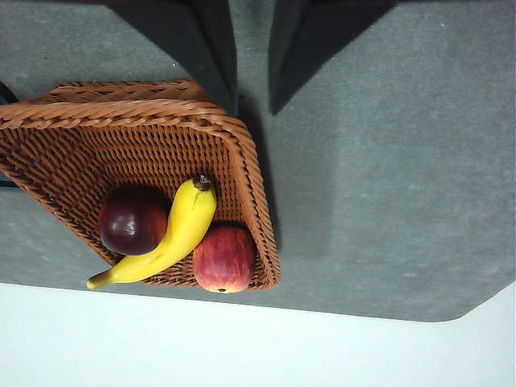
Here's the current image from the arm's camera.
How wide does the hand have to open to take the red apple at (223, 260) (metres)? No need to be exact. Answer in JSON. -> {"answer_m": 0.07}
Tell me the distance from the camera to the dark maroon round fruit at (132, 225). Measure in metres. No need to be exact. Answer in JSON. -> {"answer_m": 0.34}
